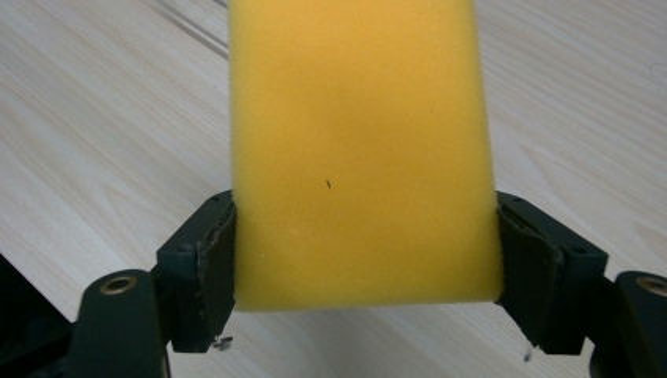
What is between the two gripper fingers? It is a yellow sponge.
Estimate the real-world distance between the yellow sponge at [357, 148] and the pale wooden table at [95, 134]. The distance separating the yellow sponge at [357, 148] and the pale wooden table at [95, 134] is roughly 22.2 centimetres.
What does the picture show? A black two-fingered gripper is holding a yellow sponge over a pale surface with a wood-grain look.
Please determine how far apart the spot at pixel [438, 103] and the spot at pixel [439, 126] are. The segment joining the spot at pixel [438, 103] and the spot at pixel [439, 126] has a length of 0.6 centimetres.
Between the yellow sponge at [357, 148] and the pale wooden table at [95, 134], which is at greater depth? Comparing the yellow sponge at [357, 148] with the pale wooden table at [95, 134], the object at greater depth is the pale wooden table.
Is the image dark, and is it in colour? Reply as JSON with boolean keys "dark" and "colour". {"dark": false, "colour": true}
